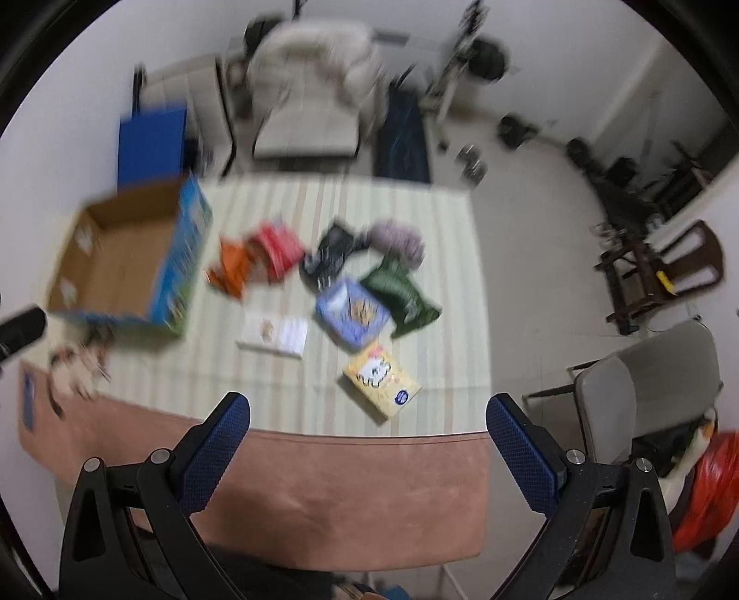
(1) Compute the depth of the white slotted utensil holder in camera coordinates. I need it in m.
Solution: The camera can't see the white slotted utensil holder from here.
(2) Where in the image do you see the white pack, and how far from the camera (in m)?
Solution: (275,330), 0.488 metres
